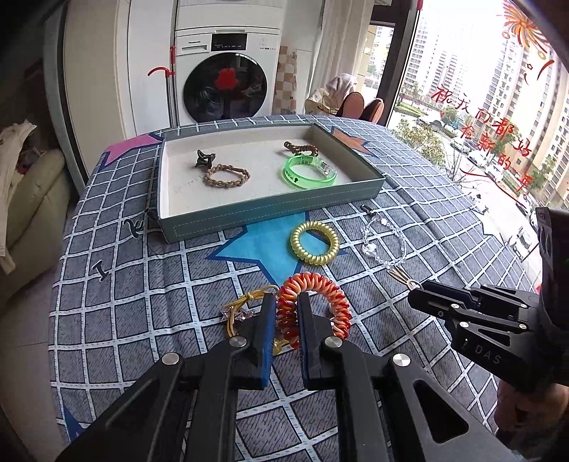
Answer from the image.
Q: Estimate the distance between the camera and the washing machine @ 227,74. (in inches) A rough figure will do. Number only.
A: 36
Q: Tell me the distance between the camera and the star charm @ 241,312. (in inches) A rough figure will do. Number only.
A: 7
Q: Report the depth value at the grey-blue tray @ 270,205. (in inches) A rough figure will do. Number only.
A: 9
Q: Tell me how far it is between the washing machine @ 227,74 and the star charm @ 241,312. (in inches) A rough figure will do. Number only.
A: 50
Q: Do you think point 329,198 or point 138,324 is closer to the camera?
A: point 138,324
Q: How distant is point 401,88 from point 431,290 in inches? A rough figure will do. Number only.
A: 50
